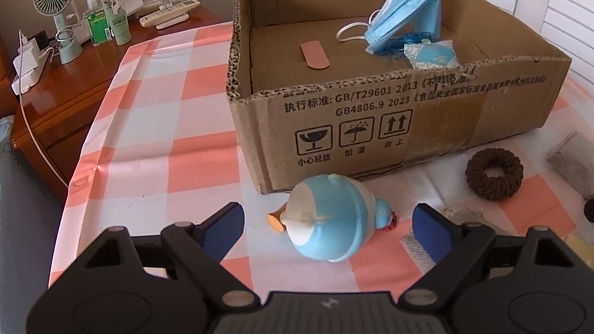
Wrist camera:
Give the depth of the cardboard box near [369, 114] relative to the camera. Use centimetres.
Approximately 17cm.
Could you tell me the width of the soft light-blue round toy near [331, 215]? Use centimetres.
Approximately 5cm.
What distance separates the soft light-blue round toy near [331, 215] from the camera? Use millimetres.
Approximately 140mm.
